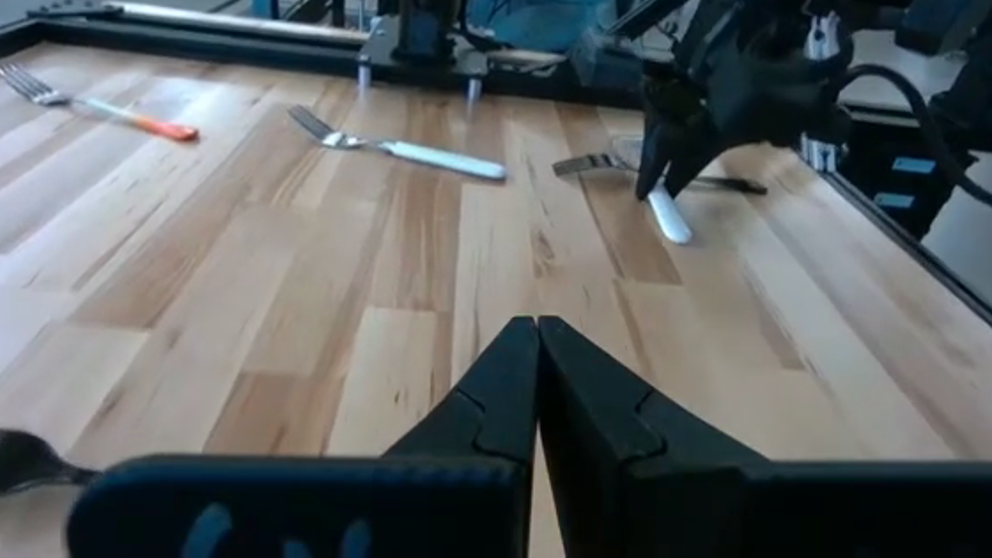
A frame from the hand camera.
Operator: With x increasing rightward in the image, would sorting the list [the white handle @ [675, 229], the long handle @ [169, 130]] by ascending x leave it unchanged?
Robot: no
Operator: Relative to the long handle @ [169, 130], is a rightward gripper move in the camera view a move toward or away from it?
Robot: away from
